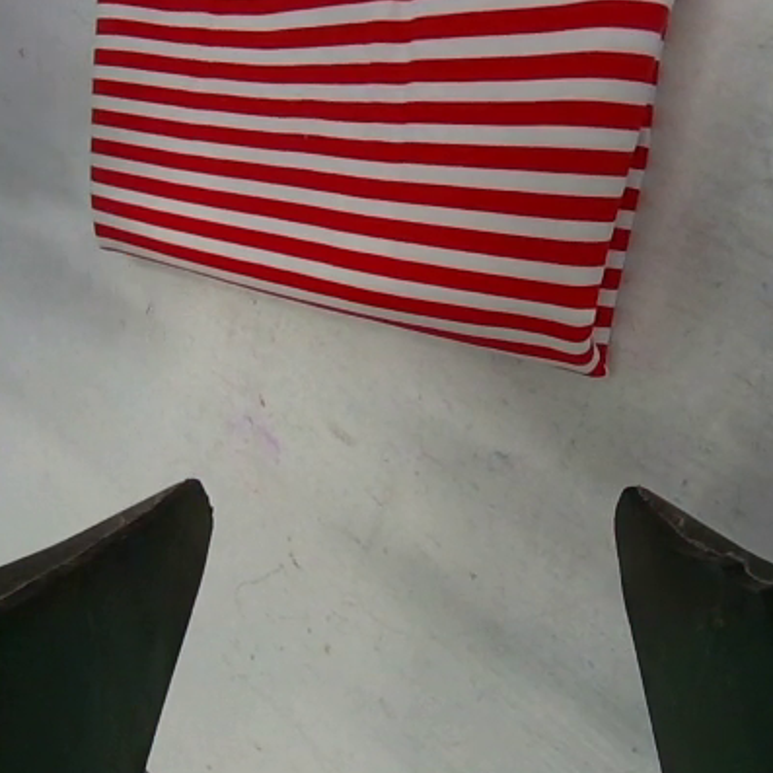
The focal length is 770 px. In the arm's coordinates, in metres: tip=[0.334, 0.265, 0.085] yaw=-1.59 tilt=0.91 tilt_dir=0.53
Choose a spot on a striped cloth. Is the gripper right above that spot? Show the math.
Striped cloth: pixel (388, 131)
Spot straight below the gripper: (561, 453)
Offset right in the picture: about -0.041 m
Offset up in the picture: about 0.083 m
Picture right, in the arm's axes = (cos(yaw), sin(yaw)) = (cos(-1.59), sin(-1.59)) = (-0.019, -1.000)
Picture up, in the arm's axes = (-sin(yaw), cos(yaw)) = (1.000, -0.019)
Move = offset right * picture right + offset up * picture up = -0.041 * (-0.019, -1.000) + 0.083 * (1.000, -0.019) = (0.084, 0.039) m
New position = tip + move = (0.334, 0.265) + (0.084, 0.039) = (0.418, 0.304) m
Distance to move = sqrt(0.084^2 + 0.039^2) = 0.093 m
Lined up (within 0.02 m)? 0.093 >= 0.02, so no
